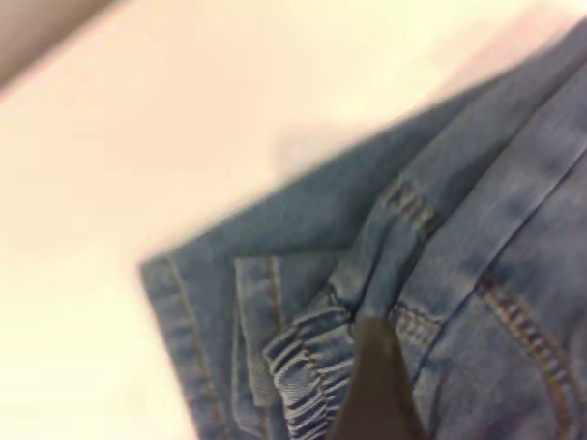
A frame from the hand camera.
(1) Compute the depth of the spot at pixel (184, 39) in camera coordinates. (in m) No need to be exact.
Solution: Roughly 0.31 m from the viewpoint.
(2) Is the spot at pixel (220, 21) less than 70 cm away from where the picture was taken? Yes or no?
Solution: Yes.
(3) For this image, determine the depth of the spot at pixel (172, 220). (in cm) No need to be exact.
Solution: 30 cm from the camera.
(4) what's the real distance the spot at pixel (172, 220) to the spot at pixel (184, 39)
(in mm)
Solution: 94 mm
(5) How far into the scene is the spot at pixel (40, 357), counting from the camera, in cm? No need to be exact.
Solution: 30 cm, roughly.
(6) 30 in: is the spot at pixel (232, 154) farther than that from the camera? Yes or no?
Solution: No.
